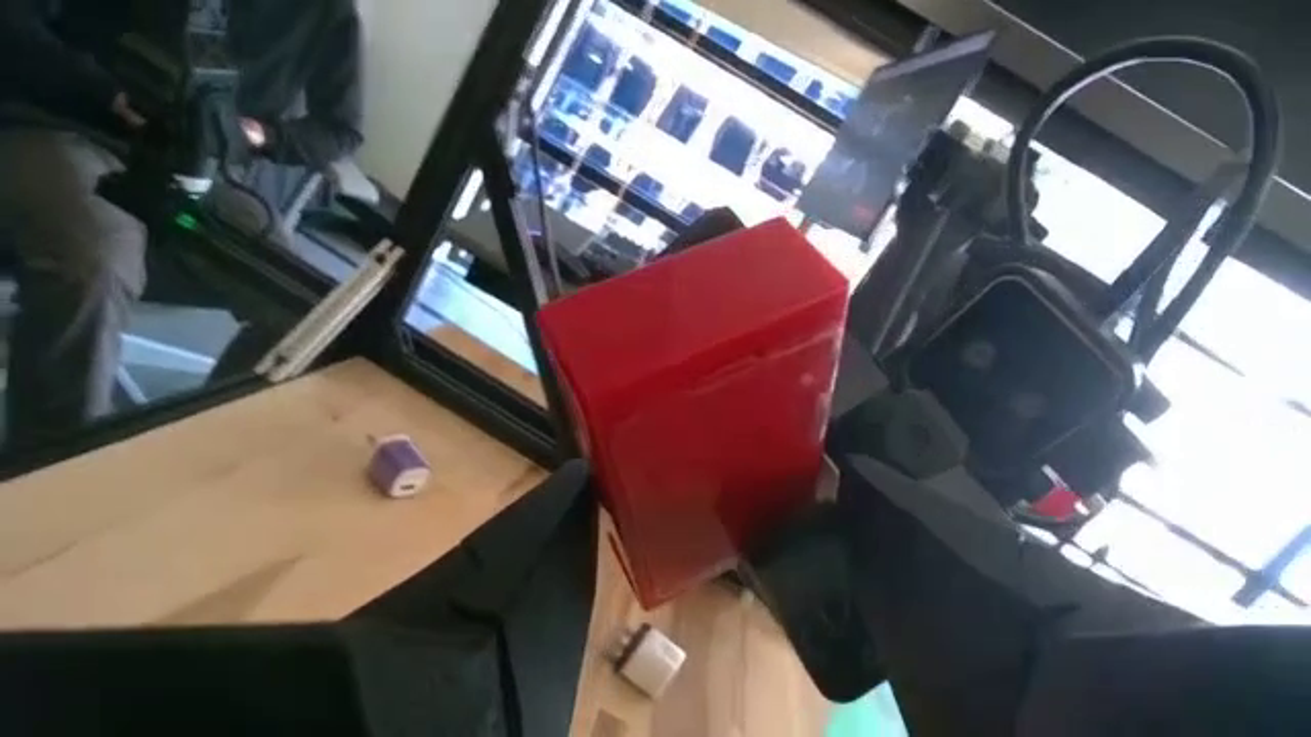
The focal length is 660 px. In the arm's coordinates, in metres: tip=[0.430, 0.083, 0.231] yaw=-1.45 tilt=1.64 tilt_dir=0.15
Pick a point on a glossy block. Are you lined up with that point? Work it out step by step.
Glossy block: pixel (705, 410)
Going straight down, the gripper lands at: (673, 571)
Offset right in the picture ≈ -0.016 m, after correcting for the viewing angle (in raw pixels, the point is right of the landing spot)
Offset up in the picture ≈ -0.022 m, after correcting for the viewing angle (in raw pixels, the point is above the landing spot)
Picture right, in the arm's axes = (cos(yaw), sin(yaw)) = (cos(-1.45), sin(-1.45)) = (0.121, -0.993)
Picture up, in the arm's axes = (-sin(yaw), cos(yaw)) = (0.993, 0.121)
Move = offset right × picture right + offset up × picture up = -0.016 × (0.121, -0.993) + (-0.022) × (0.993, 0.121) = (-0.024, 0.013) m
Goal = tip + move = (0.430, 0.083) + (-0.024, 0.013) = (0.406, 0.096) m
Distance to move = √((-0.024)² + 0.013²) = 0.027 m
Lined up (within 0.02 m)? 0.027 ≥ 0.02, so no
